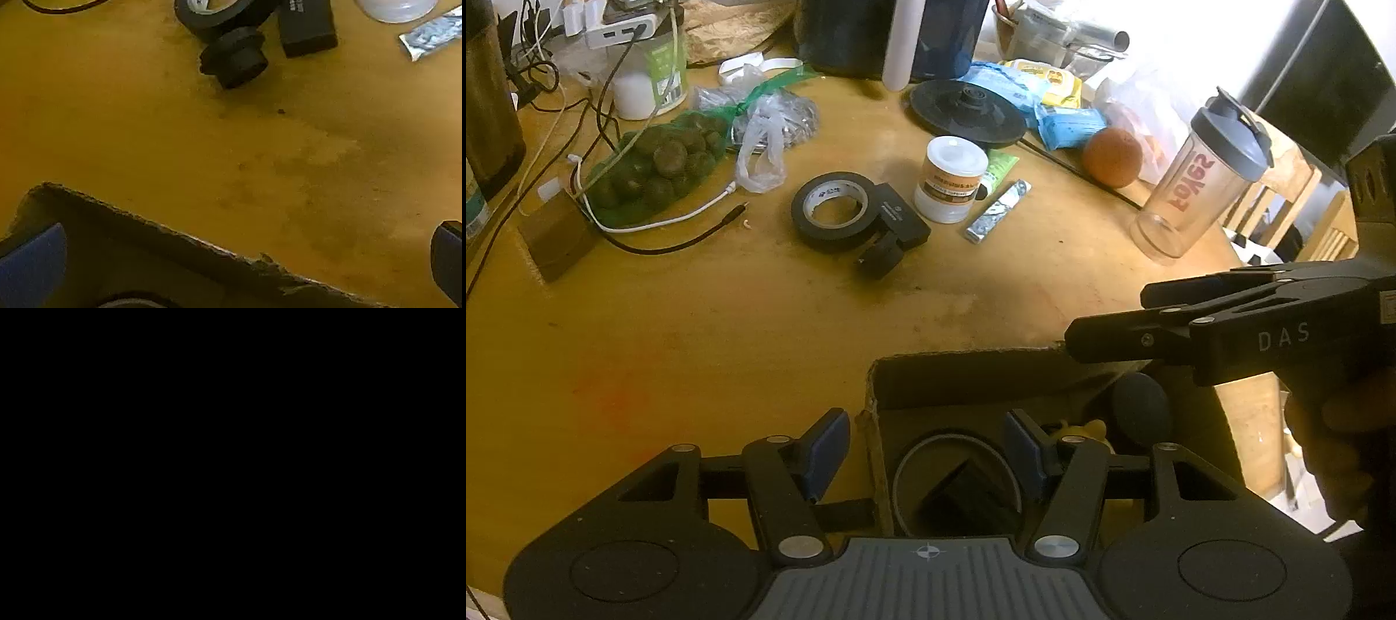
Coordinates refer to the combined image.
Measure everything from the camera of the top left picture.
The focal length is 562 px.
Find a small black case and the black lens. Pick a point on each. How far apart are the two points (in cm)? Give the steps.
Small black case: at (306, 17), depth ≈ 32.9 cm
Black lens: at (235, 58), depth ≈ 31.0 cm
Gap across the image ≈ 4.9 cm
Depth gap = 32.9 − 31.0 = 1.9 cm
Straight-line distance = √(gap across the image² + depth gap²) = √(4.9² + 1.9²) = 5.3 cm
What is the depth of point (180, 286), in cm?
26.6
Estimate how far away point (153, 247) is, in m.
0.258
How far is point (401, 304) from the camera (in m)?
0.238
